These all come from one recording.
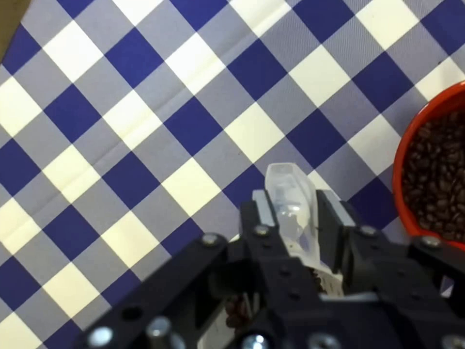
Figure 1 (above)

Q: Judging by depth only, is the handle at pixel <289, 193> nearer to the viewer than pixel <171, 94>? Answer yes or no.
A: Yes
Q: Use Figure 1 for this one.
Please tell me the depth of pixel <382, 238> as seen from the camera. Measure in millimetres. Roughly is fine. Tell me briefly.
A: Approximately 127 millimeters.
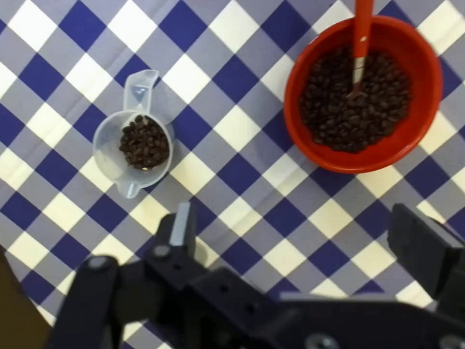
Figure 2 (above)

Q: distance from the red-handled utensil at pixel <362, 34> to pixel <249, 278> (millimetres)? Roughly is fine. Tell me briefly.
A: About 335 millimeters apart.
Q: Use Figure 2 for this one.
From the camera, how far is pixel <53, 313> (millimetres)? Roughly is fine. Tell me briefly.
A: Close to 522 millimeters.
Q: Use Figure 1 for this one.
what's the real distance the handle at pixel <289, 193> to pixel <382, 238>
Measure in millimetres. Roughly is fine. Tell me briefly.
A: About 56 millimeters apart.
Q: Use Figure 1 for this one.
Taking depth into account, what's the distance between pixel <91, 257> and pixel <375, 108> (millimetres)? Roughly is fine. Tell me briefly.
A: ~311 millimeters
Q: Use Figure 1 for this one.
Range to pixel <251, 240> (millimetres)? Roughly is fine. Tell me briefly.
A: Roughly 123 millimeters.
